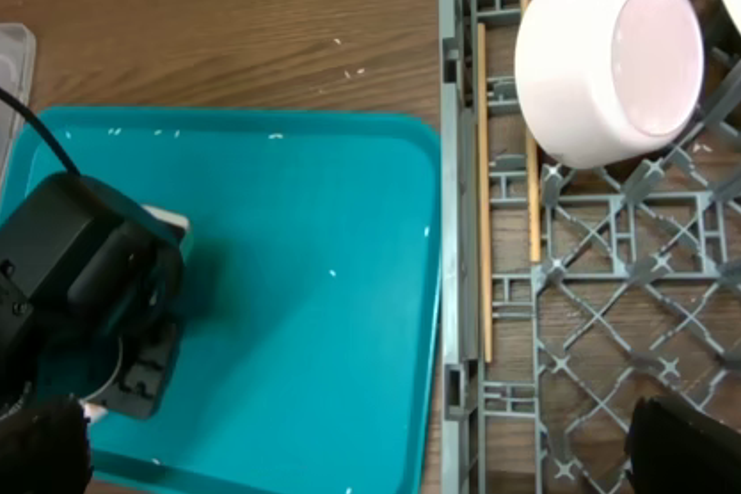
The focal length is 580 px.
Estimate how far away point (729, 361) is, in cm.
34.4
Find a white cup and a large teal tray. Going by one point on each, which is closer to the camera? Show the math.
White cup: pixel (610, 47), depth ~ 29.0 cm
Large teal tray: pixel (283, 438), depth ~ 42.5 cm
Comparison: 29.0 < 42.5
Closer: white cup
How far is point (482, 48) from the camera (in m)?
0.417
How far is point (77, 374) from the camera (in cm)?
30.6
